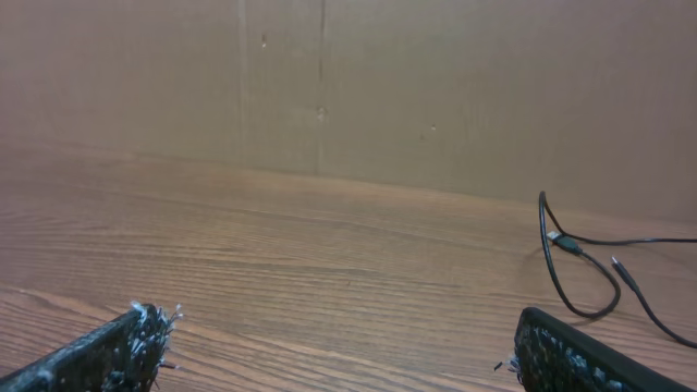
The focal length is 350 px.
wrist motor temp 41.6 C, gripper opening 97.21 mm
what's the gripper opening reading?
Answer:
97.21 mm
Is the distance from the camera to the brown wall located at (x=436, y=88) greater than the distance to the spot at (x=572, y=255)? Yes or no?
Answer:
yes
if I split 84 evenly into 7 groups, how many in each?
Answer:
Each group gets 12, since 84 divided by 7 is 12.
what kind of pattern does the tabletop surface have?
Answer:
It has a brown wood grain with streaky lines running across it.
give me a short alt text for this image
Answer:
A gripper's two worn dark fingers over a mostly bare wood-grain surface with black cable at the right.
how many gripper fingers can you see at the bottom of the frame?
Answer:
two
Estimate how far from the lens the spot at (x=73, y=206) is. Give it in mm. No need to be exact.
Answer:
506
